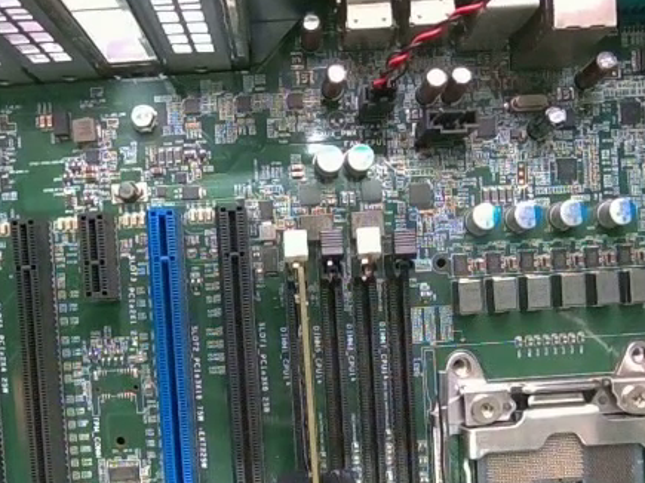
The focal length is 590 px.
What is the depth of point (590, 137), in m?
0.181
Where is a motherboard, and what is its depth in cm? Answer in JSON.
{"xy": [113, 168], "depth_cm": 18.1}
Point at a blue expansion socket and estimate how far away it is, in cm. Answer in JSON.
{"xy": [168, 359], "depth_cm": 17.4}
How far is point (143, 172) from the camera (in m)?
0.181
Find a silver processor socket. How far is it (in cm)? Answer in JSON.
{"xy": [558, 477], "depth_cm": 18.1}
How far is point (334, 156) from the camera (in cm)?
17.4
